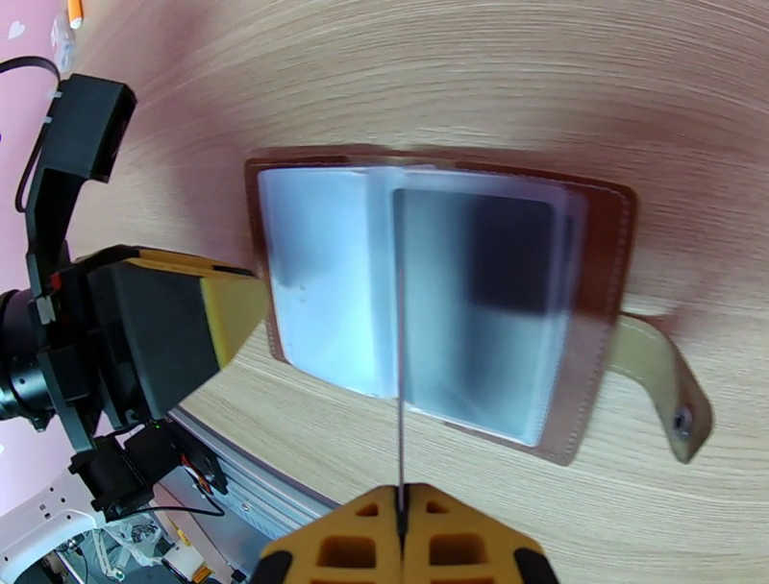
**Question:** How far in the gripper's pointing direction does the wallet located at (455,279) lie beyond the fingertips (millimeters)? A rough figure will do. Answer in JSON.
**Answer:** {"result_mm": 61}

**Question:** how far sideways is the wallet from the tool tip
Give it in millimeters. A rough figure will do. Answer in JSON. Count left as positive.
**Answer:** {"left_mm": -16}

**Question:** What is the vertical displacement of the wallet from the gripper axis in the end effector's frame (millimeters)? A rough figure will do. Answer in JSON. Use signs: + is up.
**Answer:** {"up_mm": 32}

